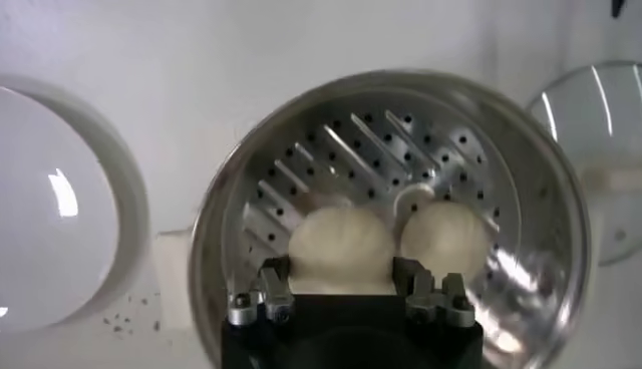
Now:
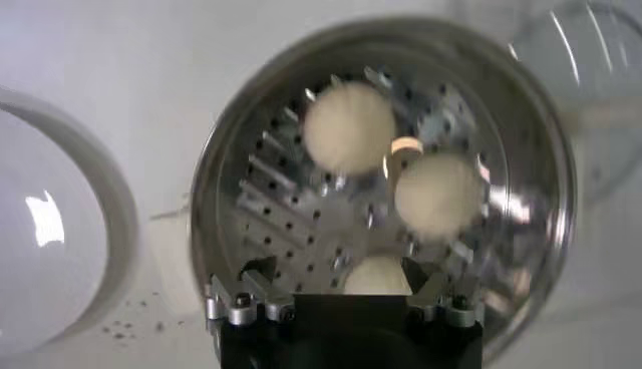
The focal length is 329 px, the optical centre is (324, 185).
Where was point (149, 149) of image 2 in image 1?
[168, 152]
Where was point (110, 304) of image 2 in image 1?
[113, 296]
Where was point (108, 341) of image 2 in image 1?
[107, 332]
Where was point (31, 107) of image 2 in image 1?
[63, 100]
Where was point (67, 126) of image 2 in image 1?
[93, 122]
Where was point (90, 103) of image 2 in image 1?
[117, 102]
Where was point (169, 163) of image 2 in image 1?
[184, 167]
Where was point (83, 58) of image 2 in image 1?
[116, 59]
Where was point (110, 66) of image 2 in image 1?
[140, 68]
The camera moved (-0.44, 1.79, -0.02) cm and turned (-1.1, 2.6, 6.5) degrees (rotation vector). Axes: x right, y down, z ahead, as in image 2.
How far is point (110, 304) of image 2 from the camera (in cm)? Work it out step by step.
Match in image 1: (113, 296)
Lens distortion: small
Without the rotation = (113, 296) rotated by (1.1, -2.6, -6.5) degrees = (107, 317)
Parallax in y = 317 - 304 = 13 px
Pixels from centre = 317 - 185 = 132 px
Depth = (focal length * move down - pixels from centre * move ahead) / parallax = (329 * 1.79 - 132 * (-0.02)) / 13 = (588.91 - (-2.64)) / 13 = 591.55 / 13 = 45.5 cm
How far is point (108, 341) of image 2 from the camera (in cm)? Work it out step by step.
Match in image 1: (107, 332)
Lens distortion: small
Without the rotation = (107, 332) rotated by (1.1, -2.6, -6.5) degrees = (105, 354)
Parallax in y = 354 - 341 = 13 px
Pixels from centre = 354 - 185 = 169 px
Depth = (focal length * move down - pixels from centre * move ahead) / parallax = (329 * 1.79 - 169 * (-0.02)) / 13 = (588.91 - (-3.38)) / 13 = 592.29 / 13 = 45.6 cm
